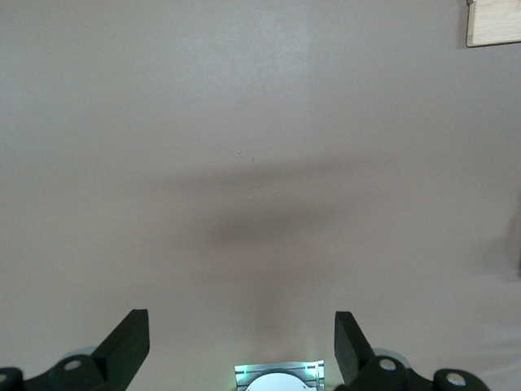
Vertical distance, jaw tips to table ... 0.414 metres.
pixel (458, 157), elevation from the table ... 0.000 metres.
